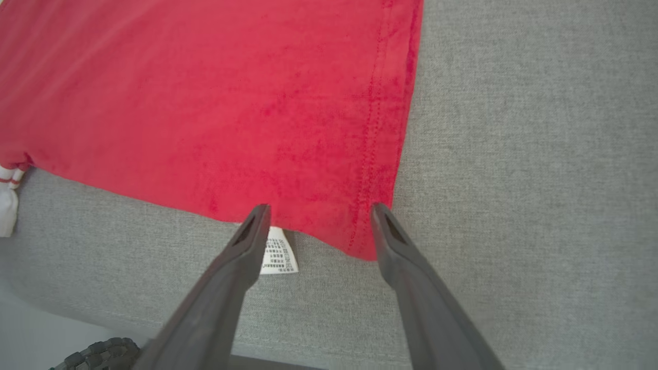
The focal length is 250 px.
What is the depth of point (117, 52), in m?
0.175
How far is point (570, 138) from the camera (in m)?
0.115
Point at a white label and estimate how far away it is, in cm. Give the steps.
Location: (279, 252)
Edges: (279, 227), (279, 274)
Size in pixels = 274 - 227 = 47 px
True size ≈ 2.4 cm
Distance from the camera = focal length * true size / size in pixels = 250 * 2.4 / 47 = 12.8 cm
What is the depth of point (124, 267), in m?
0.158
